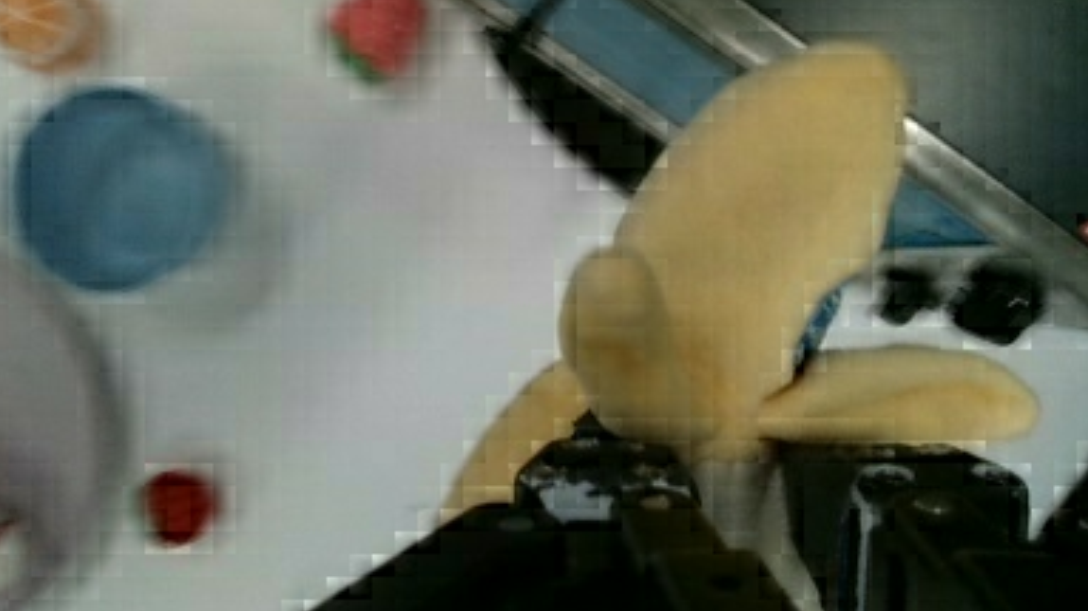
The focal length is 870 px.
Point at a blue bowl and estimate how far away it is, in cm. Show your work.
Location: (123, 174)
Edges: (60, 274), (172, 106)
Span in the image = sqrt((172 - 60)**2 + (274 - 106)**2) = 202 px
Physical span ~ 11.1 cm
Depth = focal length * physical span / span in the image = 870 * 11.1 / 202 = 47.8 cm
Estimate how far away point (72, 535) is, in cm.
48.8
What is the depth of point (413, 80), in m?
0.494
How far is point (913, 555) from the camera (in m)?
0.111
